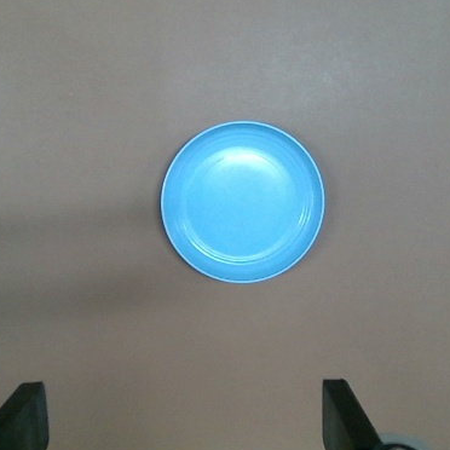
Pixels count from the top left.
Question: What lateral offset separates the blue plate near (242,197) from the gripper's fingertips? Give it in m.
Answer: right: 0.047

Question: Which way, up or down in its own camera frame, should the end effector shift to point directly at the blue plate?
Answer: up

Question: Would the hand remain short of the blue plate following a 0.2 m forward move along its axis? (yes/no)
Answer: Yes.

